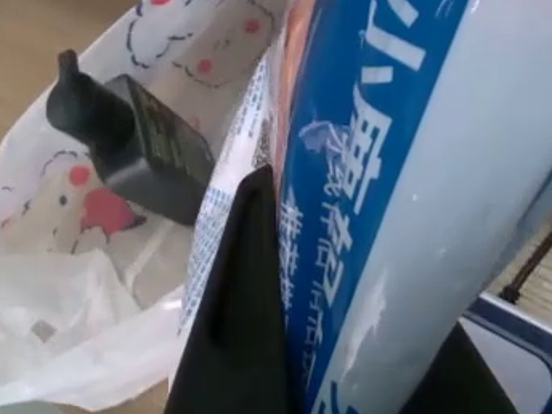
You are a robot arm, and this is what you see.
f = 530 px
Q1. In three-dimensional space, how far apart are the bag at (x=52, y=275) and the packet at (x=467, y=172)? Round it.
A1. Looks like 34 centimeters.

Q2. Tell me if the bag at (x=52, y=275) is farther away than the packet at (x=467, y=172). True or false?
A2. true

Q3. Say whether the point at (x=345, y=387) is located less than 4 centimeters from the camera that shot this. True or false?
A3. false

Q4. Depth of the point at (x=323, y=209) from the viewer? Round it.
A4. 7 centimeters.

